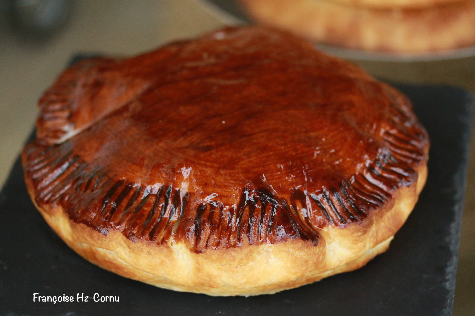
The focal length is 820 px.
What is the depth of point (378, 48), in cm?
55.6
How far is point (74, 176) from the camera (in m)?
0.495
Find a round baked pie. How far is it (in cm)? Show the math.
Position in the image: (227, 163)
Opposite edges: (24, 163), (423, 166)
Apparent size = √((423 - 24)² + (166 - 163)²) = 399 px
Real size ≈ 24.0 cm
Distance = focal length × real size / apparent size = 820 × 24.0 / 399 = 49.3 cm
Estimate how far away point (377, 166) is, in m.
0.498
